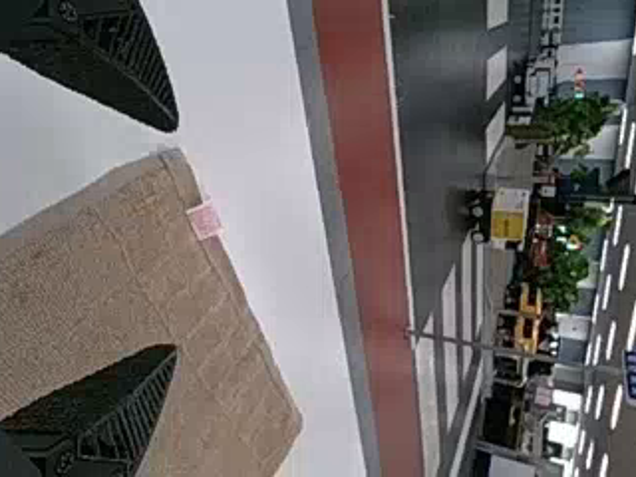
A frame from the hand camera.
Compute the depth of the small pale label at (205, 219) in camera coordinates. Measure in feet. Round it. Say it as you would aloud.
Answer: one foot
Let me know the depth of pixel (134, 334). Measure in feet. Round it. Say it as you would aloud.
Answer: one foot
Would you say pixel (195, 267) sits under 0.5 feet away from the camera?
Answer: no
